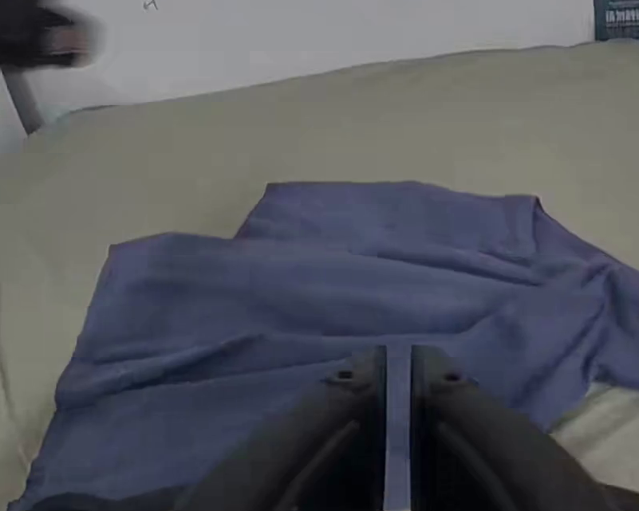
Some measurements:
Q1. I'd like to know how much farther pixel (502, 84) is than pixel (112, 375) from where the camera is.
[A] 61.7 centimeters
[B] 34.3 centimeters
A1. [B]

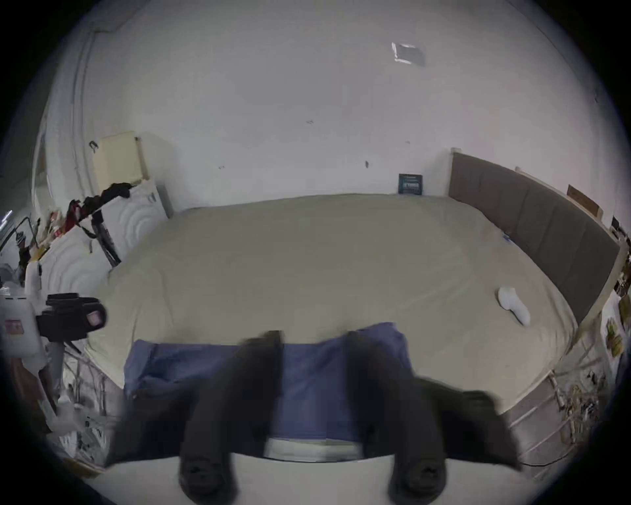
Q2. I'd like to know how much farther pixel (163, 187) is than the blue shirt near (313, 383) from where the camera is.
[A] 24.3 centimeters
[B] 181.4 centimeters
[C] 92.8 centimeters
[D] 47.5 centimeters
A2. [C]

